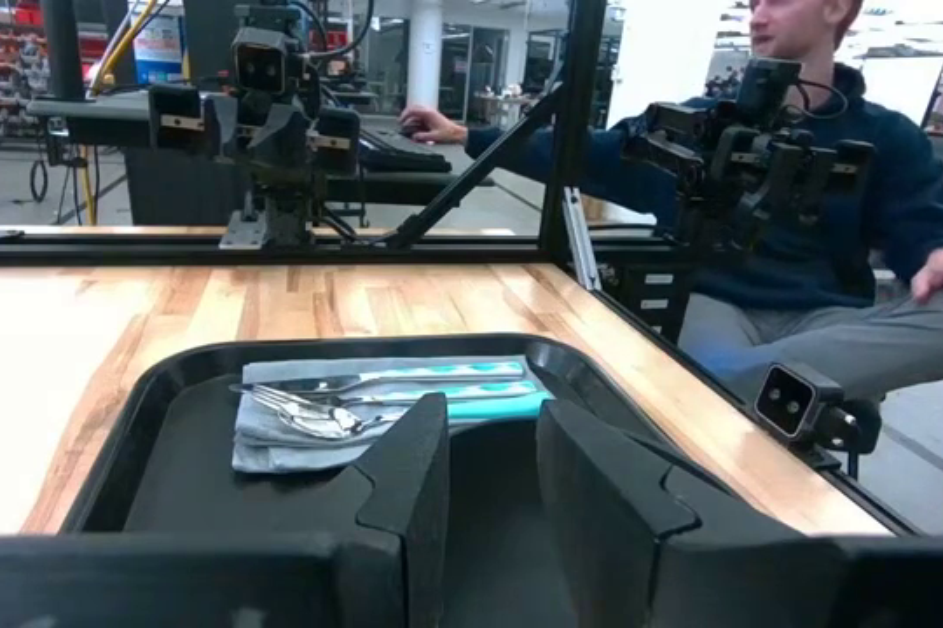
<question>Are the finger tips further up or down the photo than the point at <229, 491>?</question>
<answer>up</answer>
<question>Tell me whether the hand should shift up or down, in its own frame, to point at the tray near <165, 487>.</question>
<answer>down</answer>
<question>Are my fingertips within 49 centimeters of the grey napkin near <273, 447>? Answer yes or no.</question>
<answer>yes</answer>
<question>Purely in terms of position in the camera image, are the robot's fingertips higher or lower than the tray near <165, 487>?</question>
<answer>higher</answer>
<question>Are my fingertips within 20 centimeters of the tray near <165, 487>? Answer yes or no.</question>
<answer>no</answer>
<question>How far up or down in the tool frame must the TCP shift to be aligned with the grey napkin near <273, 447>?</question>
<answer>down: 14.4 centimeters</answer>
